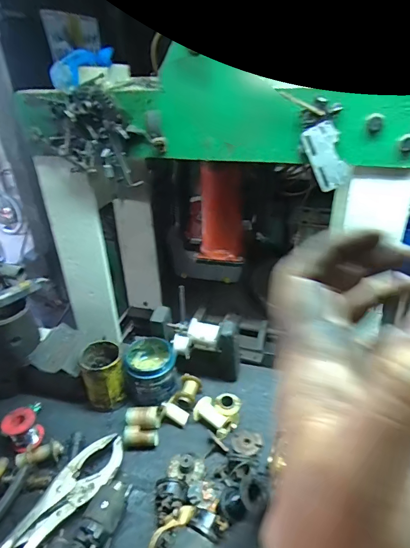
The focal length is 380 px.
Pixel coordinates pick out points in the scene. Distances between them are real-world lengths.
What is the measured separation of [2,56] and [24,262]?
3.880ft

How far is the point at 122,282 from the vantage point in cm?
130.2

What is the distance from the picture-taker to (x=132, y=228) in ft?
4.03

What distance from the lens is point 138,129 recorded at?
2.275 ft

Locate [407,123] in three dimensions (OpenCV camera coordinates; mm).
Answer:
(316, -235, 588)

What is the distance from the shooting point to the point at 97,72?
0.78 metres

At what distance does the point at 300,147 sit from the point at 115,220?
69.6 cm

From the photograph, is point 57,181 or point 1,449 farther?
point 57,181

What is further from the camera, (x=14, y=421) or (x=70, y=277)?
(x=70, y=277)

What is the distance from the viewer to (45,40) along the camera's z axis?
178.1 centimetres

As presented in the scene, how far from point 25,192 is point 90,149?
4.694 ft

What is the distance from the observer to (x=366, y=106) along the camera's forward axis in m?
0.59

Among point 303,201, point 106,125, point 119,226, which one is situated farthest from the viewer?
point 119,226

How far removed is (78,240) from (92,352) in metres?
0.30

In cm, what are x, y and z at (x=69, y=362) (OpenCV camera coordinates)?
(-24.5, 16.0, 68.3)

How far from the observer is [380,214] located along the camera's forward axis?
67.7 cm

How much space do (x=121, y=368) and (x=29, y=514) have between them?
0.25 metres

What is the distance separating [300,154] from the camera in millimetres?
657

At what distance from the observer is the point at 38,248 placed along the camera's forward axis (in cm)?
221.0

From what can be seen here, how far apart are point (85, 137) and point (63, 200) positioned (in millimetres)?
159

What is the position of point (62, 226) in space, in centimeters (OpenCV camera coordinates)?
(-32.7, -10.8, 86.5)

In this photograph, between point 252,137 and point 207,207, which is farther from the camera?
point 207,207

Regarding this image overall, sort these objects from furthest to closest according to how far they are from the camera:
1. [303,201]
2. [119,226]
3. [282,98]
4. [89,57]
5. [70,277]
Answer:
[119,226] > [303,201] > [70,277] > [89,57] > [282,98]
